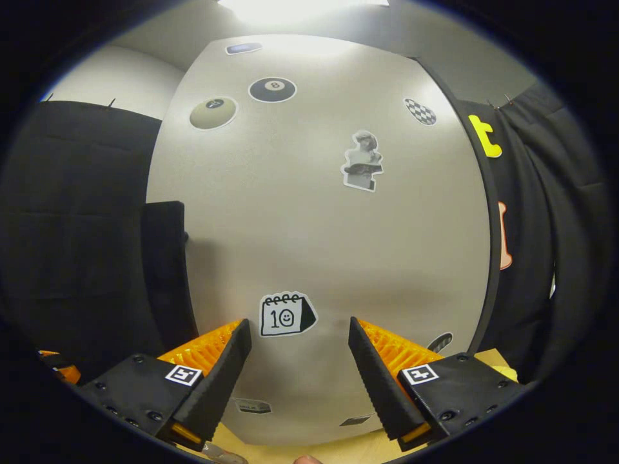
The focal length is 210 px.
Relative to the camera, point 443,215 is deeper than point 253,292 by 4.6 centimeters.
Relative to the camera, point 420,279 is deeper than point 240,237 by 2.9 centimeters.
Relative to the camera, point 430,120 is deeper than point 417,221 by 3.1 centimeters.
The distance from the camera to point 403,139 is 19.2 centimeters.
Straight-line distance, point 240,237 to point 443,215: 20.5 centimeters.
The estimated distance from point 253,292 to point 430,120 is 32.2 centimeters.
